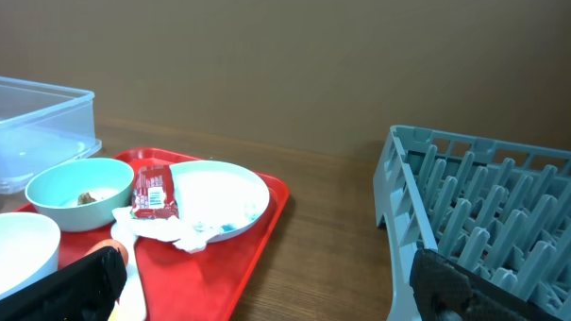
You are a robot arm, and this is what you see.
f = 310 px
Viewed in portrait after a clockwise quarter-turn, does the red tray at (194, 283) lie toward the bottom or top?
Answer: top
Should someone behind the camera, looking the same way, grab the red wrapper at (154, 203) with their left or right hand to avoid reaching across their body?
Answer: left
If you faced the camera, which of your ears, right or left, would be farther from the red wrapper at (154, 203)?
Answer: left
